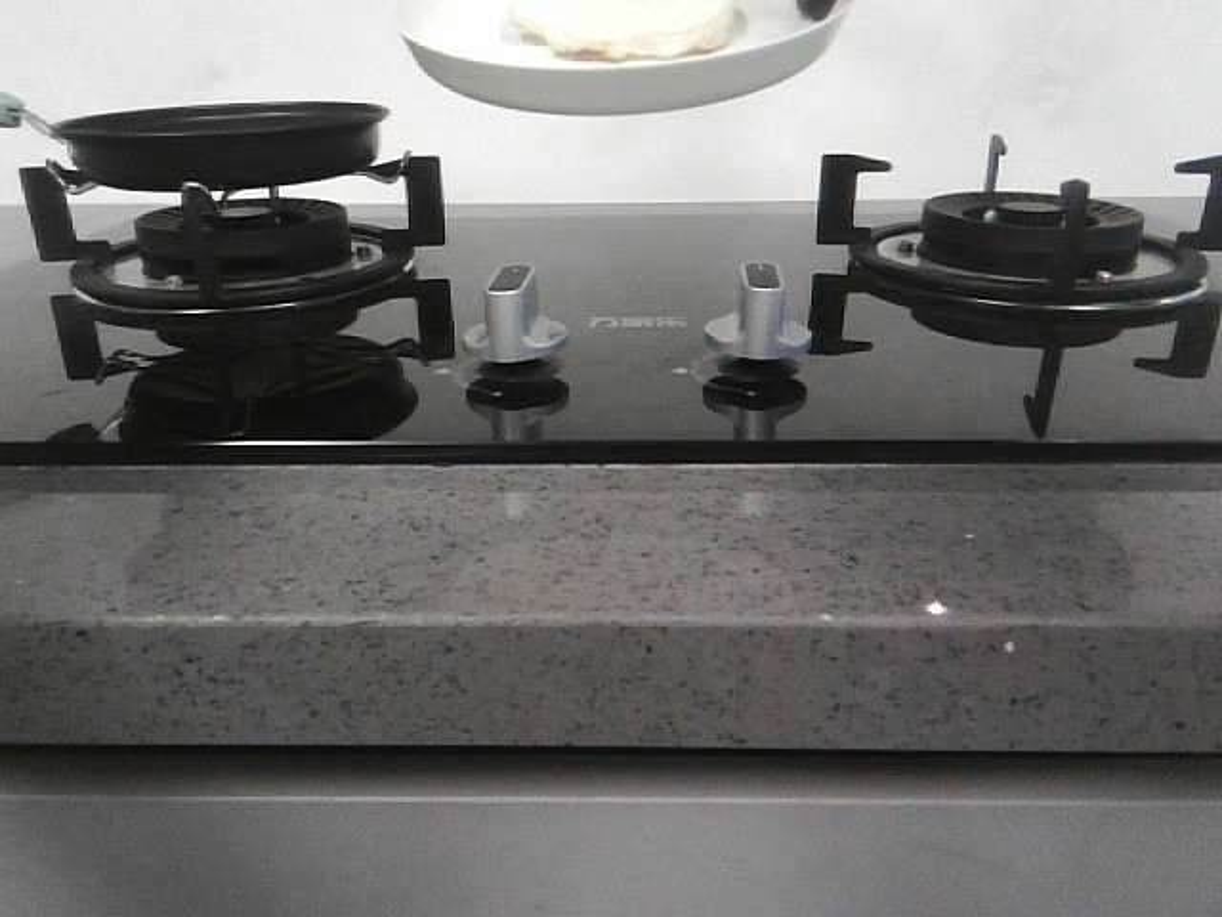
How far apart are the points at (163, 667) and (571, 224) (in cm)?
61.5
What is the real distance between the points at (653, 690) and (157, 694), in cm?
12.7
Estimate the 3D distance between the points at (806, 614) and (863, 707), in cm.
3.1
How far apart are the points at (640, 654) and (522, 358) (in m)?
0.150
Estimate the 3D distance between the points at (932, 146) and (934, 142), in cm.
0.3
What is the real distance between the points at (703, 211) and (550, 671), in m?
0.611
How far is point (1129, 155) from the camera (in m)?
0.764
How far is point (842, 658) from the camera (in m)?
0.233
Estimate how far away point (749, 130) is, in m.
0.761
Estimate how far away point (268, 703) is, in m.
0.243
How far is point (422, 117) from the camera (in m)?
0.765
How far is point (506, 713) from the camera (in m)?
0.242
